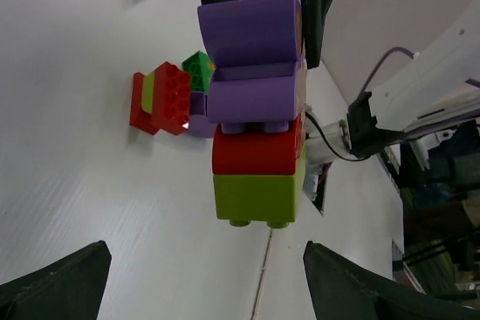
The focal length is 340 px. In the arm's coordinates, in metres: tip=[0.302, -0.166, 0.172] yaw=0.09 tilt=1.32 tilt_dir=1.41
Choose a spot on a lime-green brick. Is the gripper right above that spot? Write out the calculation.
Lime-green brick: pixel (264, 198)
Going straight down, the gripper lands at: (55, 288)
Offset right in the image ≈ -0.004 m
Offset up in the image ≈ 0.013 m
Image right, in the arm's axes = (cos(yaw), sin(yaw)) = (cos(0.09), sin(0.09)) = (0.996, 0.090)
Image up, in the arm's axes = (-sin(yaw), cos(yaw)) = (-0.090, 0.996)
Move = offset right × image right + offset up × image up = -0.004 × (0.996, 0.090) + 0.013 × (-0.090, 0.996) = (-0.005, 0.013) m
Target = tip + move = (0.302, -0.166) + (-0.005, 0.013) = (0.297, -0.153) m
Distance to move = √((-0.005)² + 0.013²) = 0.014 m
Lined up (within 0.02 m)? 0.014 < 0.02, so yes
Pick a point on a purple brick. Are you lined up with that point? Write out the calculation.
Purple brick: pixel (245, 32)
Going straight down, the gripper lands at: (55, 288)
Offset right in the image ≈ -0.033 m (measured in the arm's xy plane; from this camera angle, the point appears right of the landing spot)
Offset up in the image ≈ 0.058 m
Image right, in the arm's axes = (cos(yaw), sin(yaw)) = (cos(0.09), sin(0.09)) = (0.996, 0.090)
Image up, in the arm's axes = (-sin(yaw), cos(yaw)) = (-0.090, 0.996)
Move = offset right × image right + offset up × image up = -0.033 × (0.996, 0.090) + 0.058 × (-0.090, 0.996) = (-0.038, 0.055) m
Target = tip + move = (0.302, -0.166) + (-0.038, 0.055) = (0.264, -0.111) m
Distance to move = √((-0.038)² + 0.055²) = 0.067 m
Lined up (within 0.02 m)? 0.067 ≥ 0.02, so no
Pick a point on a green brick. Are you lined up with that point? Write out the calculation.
Green brick: pixel (148, 86)
Going straight down, the gripper lands at: (55, 288)
Offset right in the image ≈ 0.049 m
Offset up in the image ≈ 0.199 m
Image right, in the arm's axes = (cos(yaw), sin(yaw)) = (cos(0.09), sin(0.09)) = (0.996, 0.090)
Image up, in the arm's axes = (-sin(yaw), cos(yaw)) = (-0.090, 0.996)
Move = offset right × image right + offset up × image up = 0.049 × (0.996, 0.090) + 0.199 × (-0.090, 0.996) = (0.031, 0.203) m
Target = tip + move = (0.302, -0.166) + (0.031, 0.203) = (0.333, 0.037) m
Distance to move = √(0.031² + 0.203²) = 0.205 m
Lined up (within 0.02 m)? 0.205 ≥ 0.02, so no
